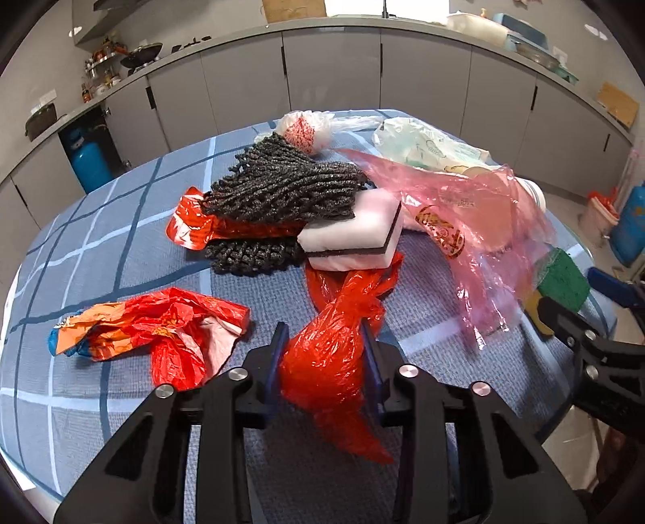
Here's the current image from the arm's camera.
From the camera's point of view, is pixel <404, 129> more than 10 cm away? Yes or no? Yes
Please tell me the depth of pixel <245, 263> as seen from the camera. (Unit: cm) 16.7 cm
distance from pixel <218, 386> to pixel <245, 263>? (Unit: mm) 109 mm
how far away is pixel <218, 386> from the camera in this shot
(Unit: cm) 6.7 cm
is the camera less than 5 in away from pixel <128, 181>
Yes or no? No
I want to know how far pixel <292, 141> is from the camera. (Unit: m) 0.266 m
